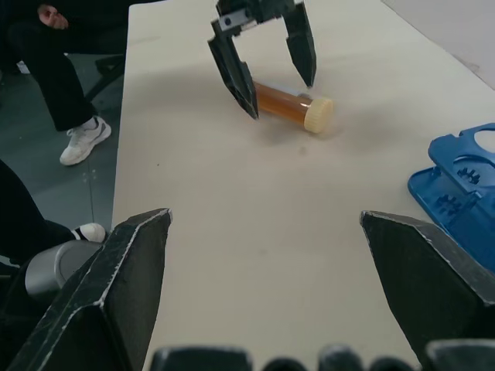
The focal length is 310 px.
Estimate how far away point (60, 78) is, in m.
1.110
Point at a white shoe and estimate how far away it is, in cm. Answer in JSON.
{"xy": [85, 139], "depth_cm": 135.3}
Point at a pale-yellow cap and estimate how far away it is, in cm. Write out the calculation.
Pixel: (319, 114)
Opposite edges: (310, 131), (326, 99)
Size in pixels = sqrt((326 - 310)**2 + (131 - 99)**2) = 36 px
Actual size ~ 3.2 cm
Depth = focal length * actual size / size in pixels = 310 * 3.2 / 36 = 27.6 cm
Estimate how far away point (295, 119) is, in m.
0.290
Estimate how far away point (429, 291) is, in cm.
6.8
